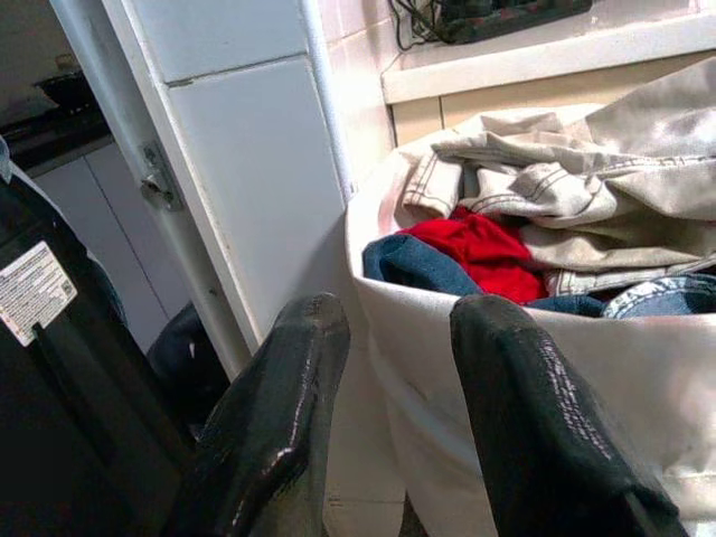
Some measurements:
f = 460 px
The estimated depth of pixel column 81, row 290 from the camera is 35.3 cm.
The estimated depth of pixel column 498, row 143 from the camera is 41.0 cm.
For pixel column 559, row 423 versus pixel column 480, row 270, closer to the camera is pixel column 559, row 423.
